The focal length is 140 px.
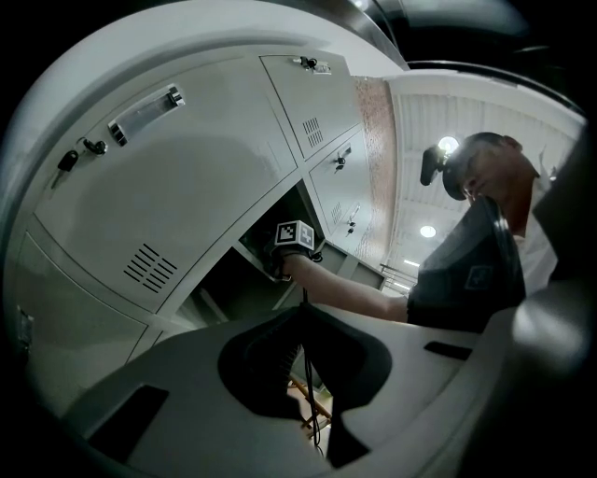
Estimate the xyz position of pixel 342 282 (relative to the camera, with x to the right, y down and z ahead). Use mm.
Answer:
(95, 98, 295)

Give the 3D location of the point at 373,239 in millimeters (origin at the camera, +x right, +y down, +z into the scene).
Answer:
(1643, 29, 2924)

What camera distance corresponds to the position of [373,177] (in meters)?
1.921

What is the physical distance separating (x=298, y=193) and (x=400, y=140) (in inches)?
153.83

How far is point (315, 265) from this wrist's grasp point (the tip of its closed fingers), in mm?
229

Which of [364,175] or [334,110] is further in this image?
[364,175]

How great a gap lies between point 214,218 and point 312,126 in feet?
1.076

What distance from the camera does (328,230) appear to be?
1.687 ft

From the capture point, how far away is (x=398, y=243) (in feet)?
16.339

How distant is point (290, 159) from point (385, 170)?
2872mm

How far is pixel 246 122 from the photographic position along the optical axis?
0.660 feet

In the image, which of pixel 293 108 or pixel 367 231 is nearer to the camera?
pixel 293 108

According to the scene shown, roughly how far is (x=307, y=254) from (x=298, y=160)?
23.8cm

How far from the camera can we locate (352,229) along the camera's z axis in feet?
1.967

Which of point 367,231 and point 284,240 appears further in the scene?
point 367,231

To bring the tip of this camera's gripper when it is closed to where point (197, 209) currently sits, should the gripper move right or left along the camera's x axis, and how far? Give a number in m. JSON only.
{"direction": "left", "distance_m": 0.171}

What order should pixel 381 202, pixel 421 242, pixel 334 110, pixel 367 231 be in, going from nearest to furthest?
pixel 334 110
pixel 367 231
pixel 381 202
pixel 421 242

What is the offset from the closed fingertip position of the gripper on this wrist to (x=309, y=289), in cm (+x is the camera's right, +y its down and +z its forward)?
(1.4, 6.9, 21.1)

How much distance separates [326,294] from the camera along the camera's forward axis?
29.3 cm

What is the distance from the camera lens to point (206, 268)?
0.752 ft

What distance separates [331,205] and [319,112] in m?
0.295

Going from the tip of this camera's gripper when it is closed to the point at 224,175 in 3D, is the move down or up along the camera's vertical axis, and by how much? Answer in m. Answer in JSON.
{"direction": "up", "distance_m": 0.160}

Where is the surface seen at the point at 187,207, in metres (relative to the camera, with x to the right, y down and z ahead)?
(-0.173, -0.047, 0.181)

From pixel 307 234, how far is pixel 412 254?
6294mm

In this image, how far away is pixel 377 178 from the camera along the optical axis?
81.24 inches

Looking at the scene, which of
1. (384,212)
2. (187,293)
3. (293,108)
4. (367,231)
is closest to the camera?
(187,293)

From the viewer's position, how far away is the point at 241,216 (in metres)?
0.255
